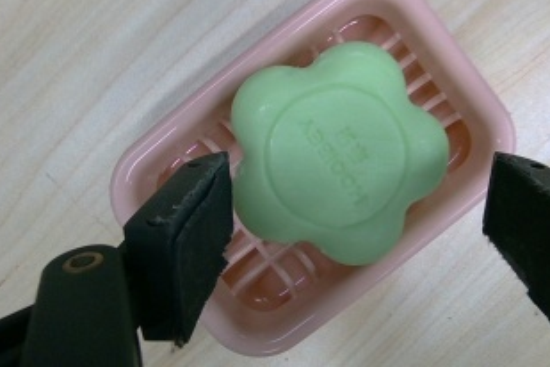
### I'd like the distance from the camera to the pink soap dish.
about 142 millimeters

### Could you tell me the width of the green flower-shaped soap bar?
about 57 millimeters

